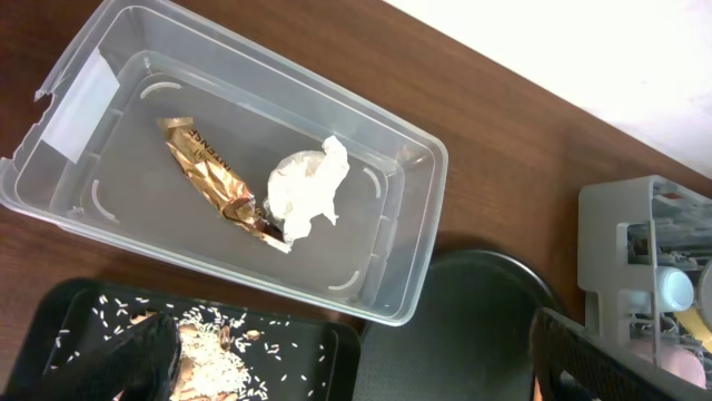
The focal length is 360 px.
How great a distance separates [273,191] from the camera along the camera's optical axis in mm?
354

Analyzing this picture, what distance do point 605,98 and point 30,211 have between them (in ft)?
2.47

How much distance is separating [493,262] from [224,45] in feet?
1.33

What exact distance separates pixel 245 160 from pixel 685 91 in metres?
0.66

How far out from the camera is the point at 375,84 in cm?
47.3

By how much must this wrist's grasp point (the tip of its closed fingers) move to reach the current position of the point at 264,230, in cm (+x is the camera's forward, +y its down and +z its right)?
(25.7, -0.6, -9.0)

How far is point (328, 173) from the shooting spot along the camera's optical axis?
0.37m

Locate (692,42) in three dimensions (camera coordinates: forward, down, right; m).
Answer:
(0.468, -0.207, 0.438)

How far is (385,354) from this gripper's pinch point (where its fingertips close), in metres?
0.35

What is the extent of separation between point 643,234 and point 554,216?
0.372ft

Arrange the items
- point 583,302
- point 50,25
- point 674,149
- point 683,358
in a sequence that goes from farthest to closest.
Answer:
point 674,149 > point 583,302 > point 683,358 > point 50,25

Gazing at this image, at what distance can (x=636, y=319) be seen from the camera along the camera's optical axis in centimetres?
48.0

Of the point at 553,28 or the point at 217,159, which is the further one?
the point at 553,28

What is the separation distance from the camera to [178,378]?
1.058 ft

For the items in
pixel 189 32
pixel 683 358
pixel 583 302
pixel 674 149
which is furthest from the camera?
pixel 674 149

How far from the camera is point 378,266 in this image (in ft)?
1.37

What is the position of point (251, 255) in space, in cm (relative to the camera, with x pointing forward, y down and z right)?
(36.9, 5.5, -10.7)

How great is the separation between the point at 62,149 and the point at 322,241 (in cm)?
24.2

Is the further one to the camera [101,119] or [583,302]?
[583,302]

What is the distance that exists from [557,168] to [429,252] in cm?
37.5

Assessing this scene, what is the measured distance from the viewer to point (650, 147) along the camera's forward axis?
705 millimetres

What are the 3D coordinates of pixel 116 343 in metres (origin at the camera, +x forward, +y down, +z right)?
(0.074, 0.029, -0.050)

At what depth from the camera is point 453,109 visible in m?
0.52

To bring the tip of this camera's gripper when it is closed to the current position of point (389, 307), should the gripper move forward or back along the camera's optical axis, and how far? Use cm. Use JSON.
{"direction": "forward", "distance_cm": 24.6}

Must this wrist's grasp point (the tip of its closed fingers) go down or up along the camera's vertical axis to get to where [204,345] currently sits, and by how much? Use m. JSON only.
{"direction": "down", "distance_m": 0.101}

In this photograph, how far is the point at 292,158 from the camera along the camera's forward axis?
0.37 metres

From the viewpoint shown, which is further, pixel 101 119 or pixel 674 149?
pixel 674 149
